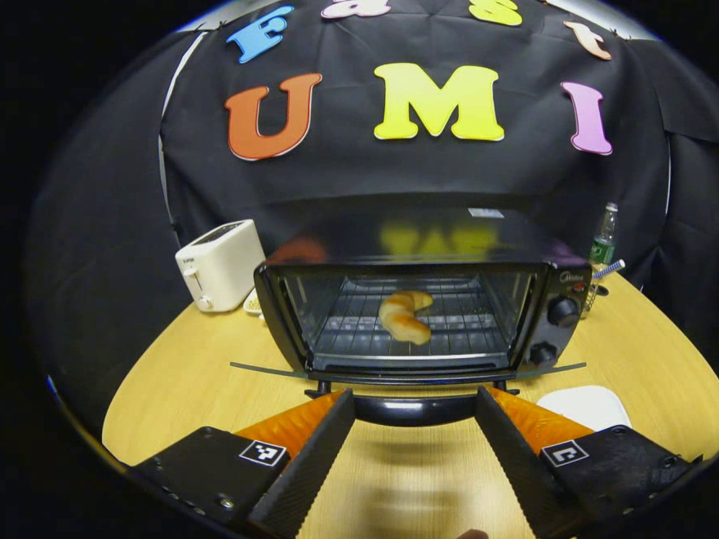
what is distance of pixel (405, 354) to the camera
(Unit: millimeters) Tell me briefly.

Looks like 276 millimeters.

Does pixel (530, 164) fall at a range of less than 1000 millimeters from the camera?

yes

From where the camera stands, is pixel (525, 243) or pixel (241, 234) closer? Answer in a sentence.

Pixel (525, 243) is in front.

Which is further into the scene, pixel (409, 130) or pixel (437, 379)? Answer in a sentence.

Pixel (409, 130), it's more distant.

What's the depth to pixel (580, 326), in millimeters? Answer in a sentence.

Pixel (580, 326) sits about 290 millimeters away.

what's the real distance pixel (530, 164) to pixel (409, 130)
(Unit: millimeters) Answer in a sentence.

They're about 312 millimeters apart.

